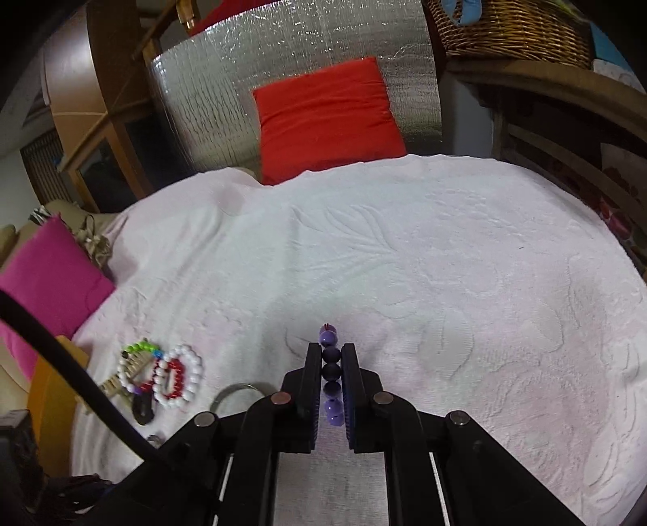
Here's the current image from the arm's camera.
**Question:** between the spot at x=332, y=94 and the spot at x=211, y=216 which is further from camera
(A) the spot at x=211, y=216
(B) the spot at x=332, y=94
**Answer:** B

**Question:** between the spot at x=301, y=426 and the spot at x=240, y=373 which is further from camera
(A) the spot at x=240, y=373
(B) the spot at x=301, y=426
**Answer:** A

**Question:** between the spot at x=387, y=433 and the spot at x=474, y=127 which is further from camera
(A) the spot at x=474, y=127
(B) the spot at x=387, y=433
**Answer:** A

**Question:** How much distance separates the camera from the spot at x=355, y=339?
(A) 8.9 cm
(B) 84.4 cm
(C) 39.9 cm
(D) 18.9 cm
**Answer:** D

